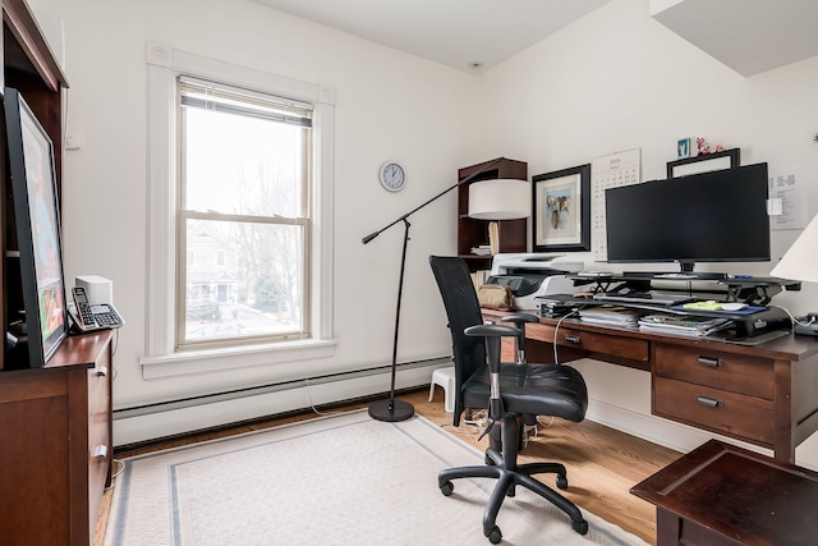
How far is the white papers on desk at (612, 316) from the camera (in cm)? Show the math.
Edges: (578, 312), (639, 319)
Physical size across the line of sight ~ 27.8 cm
Size in the image = sqrt((639 - 578)**2 + (319 - 312)**2) = 61 px
Focal length ~ 420 px
Distance from the camera = focal length * physical size / size in the image = 420 * 27.8 / 61 = 191.4 cm
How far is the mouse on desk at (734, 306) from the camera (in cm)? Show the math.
Edges: (721, 306), (747, 306)
Physical size across the line of sight ~ 9.9 cm
Size in the image = 747 - 721 = 26 px
Distance from the camera = focal length * physical size / size in the image = 420 * 9.9 / 26 = 159.9 cm
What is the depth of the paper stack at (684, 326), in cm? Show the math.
Edges: (638, 320), (724, 328)
Physical size across the line of sight ~ 32.9 cm
Size in the image = sqrt((724 - 638)**2 + (328 - 320)**2) = 86 px
Distance from the camera = focal length * physical size / size in the image = 420 * 32.9 / 86 = 160.7 cm
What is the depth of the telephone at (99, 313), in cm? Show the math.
Edges: (71, 292), (123, 323)
Physical size across the line of sight ~ 23.4 cm
Size in the image = sqrt((123 - 71)**2 + (323 - 292)**2) = 61 px
Distance from the camera = focal length * physical size / size in the image = 420 * 23.4 / 61 = 161.1 cm
